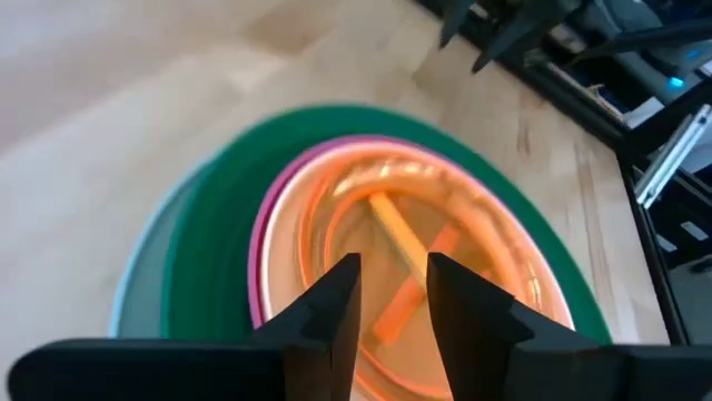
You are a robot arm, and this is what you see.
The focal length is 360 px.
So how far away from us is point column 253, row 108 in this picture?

~9.7 inches

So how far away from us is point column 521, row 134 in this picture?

~16.7 inches

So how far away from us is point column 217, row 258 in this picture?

~5.9 inches

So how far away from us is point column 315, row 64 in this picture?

~12.2 inches

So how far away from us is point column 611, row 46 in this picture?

~18.2 inches

